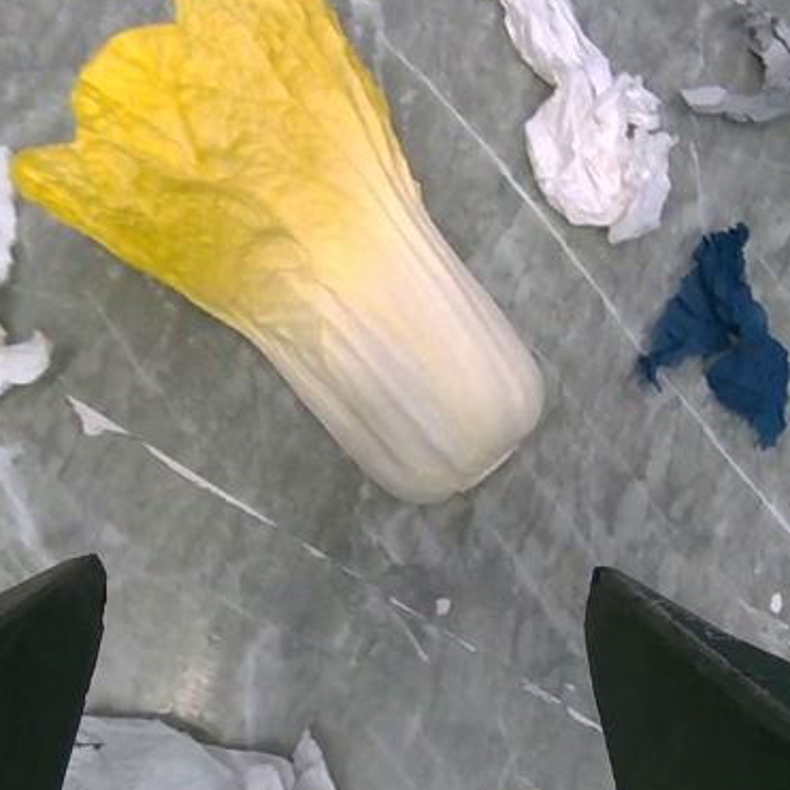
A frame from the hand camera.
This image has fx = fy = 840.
(1) gripper has to go left to reach the blue scrap?
a. No
b. Yes
Solution: a
(2) What depth does the camera see the blue scrap at?
a. 36.0 centimetres
b. 25.0 centimetres
c. 17.4 centimetres
Solution: a
